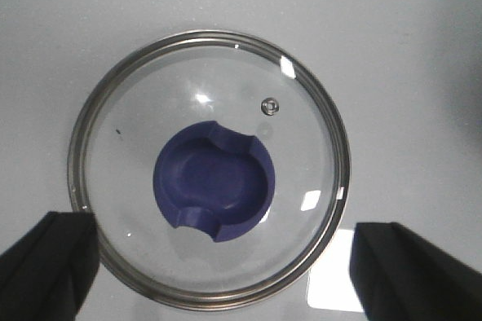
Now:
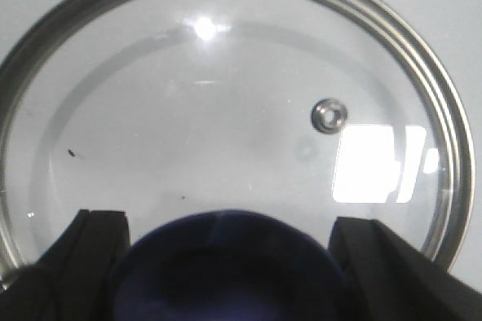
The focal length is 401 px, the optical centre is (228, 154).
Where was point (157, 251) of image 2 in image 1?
[184, 146]
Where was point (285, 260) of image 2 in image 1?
[242, 154]
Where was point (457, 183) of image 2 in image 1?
[343, 165]
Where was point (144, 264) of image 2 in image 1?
[178, 151]
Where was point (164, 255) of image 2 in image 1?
[187, 148]
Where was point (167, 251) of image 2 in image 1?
[189, 146]
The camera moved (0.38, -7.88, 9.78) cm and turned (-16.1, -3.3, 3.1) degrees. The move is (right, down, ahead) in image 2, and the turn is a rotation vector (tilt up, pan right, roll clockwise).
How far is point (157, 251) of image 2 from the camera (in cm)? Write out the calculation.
In image 1: (184, 146)
Lens distortion: small
Without the rotation = (184, 146) rotated by (16.1, 3.3, -3.1) degrees = (202, 32)
Disparity in y = 32 - 251 = -219 px
Pixels from centre = 32 - 154 = -122 px
Depth = (focal length × move down - pixels from centre × move ahead) / disparity = (401 × (-7.88) - (-122) × 9.78) / (-219) = (-3159.88 - (-1193.16)) / (-219) = -1966.72 / (-219) = 9.0 cm
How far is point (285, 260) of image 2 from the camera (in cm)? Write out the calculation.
In image 1: (242, 154)
Lens distortion: small
Without the rotation = (242, 154) rotated by (16.1, 3.3, -3.1) degrees = (263, 37)
Disparity in y = 37 - 260 = -223 px
Pixels from centre = 37 - 154 = -117 px
Depth = (focal length × move down - pixels from centre × move ahead) / disparity = (401 × (-7.88) - (-117) × 9.78) / (-223) = (-3159.88 - (-1144.26)) / (-223) = -2015.62 / (-223) = 9.0 cm
